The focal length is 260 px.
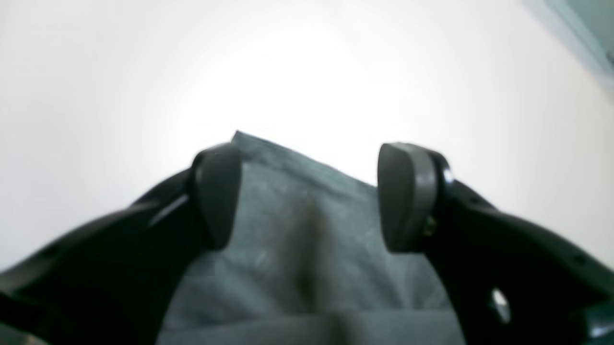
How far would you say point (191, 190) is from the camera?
0.08 m
